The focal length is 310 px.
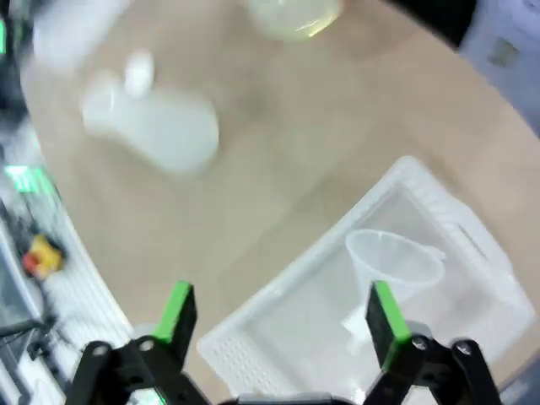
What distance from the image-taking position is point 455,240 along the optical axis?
0.300 meters

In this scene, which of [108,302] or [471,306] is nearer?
[471,306]

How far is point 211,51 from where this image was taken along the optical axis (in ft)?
1.282

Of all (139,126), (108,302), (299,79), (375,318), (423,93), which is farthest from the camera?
(108,302)

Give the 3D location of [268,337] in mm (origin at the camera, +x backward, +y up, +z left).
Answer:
(-353, -159, 4)

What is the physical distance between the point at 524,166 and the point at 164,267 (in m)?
0.486

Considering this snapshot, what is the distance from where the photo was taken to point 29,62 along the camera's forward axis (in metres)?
0.562

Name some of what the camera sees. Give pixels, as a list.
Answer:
- clear plastic funnel (396, 257)

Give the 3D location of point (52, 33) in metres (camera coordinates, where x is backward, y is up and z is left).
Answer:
(-0.502, 0.417, 0.523)

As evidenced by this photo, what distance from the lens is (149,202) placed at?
407mm

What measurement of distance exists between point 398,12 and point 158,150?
35.3 centimetres

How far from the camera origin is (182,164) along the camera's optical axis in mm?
363

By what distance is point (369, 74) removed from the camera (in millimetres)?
331

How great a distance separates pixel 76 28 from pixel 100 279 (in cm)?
54.2

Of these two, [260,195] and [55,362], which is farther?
[55,362]

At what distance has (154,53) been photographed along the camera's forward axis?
42.0 centimetres

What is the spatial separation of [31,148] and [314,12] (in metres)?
0.815

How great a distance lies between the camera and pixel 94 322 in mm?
609
